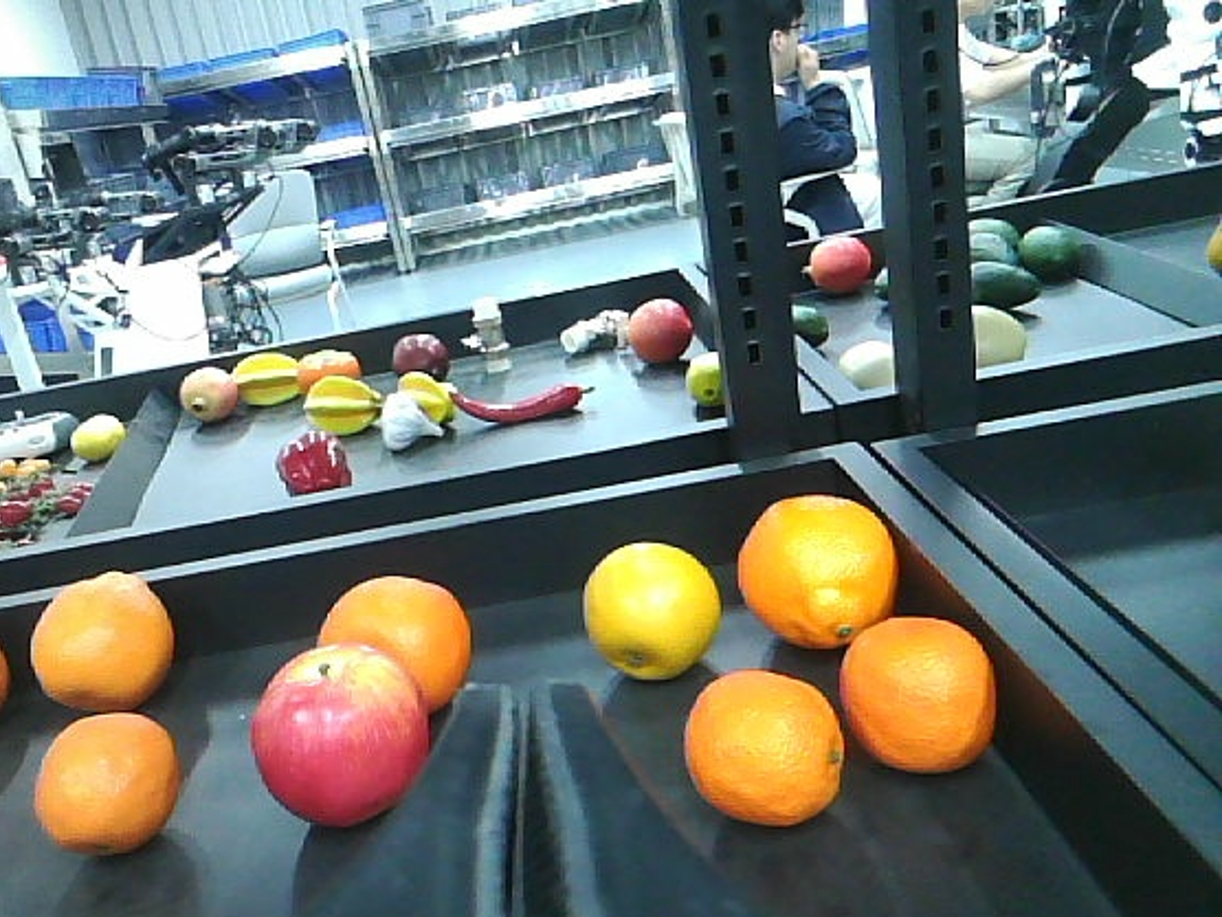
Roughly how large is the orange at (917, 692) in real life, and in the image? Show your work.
Real span: about 7.4 cm
Endpoints: (917, 619), (917, 770)
Span in the image = 770 - 619 = 151 px
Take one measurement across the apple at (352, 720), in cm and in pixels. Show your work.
Real span: about 9.3 cm
Endpoints: (276, 797), (403, 670)
Span in the image = sqrt((403 - 276)^2 + (797 - 670)^2) = 180 px
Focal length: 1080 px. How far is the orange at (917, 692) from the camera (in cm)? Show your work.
Distance = focal length * real span / span in the image = 1080 * 7.4 / 151 = 52.9 cm
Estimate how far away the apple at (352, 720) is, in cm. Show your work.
Distance = focal length * real span / span in the image = 1080 * 9.3 / 180 = 55.8 cm
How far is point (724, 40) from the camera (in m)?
0.714
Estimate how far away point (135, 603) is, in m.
0.763
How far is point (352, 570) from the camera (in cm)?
81.5
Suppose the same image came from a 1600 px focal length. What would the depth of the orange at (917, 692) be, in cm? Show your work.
Distance = focal length * real span / span in the image = 1600 * 7.4 / 151 = 78.4 cm
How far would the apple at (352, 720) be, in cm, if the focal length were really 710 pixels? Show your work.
Distance = focal length * real span / span in the image = 710 * 9.3 / 180 = 36.7 cm
